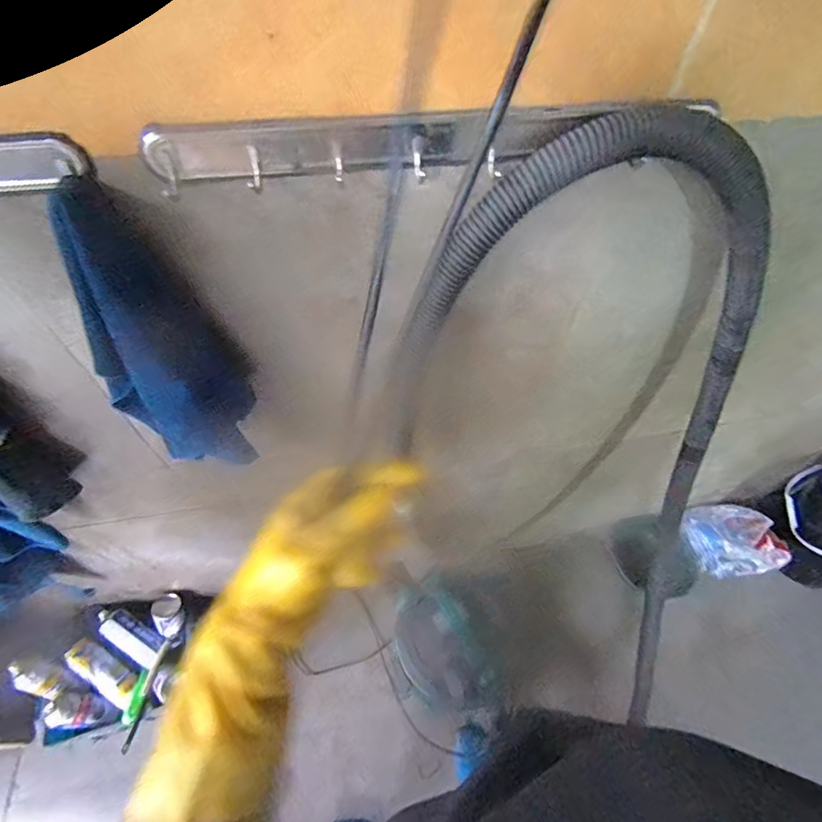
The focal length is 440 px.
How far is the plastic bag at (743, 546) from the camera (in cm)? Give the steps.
Edge pixels: (685, 541), (783, 541)
Actual span ~ 28.7 cm
Span in the image = 783 - 685 = 98 px
Depth = focal length * actual span / span in the image = 440 * 28.7 / 98 = 128.9 cm
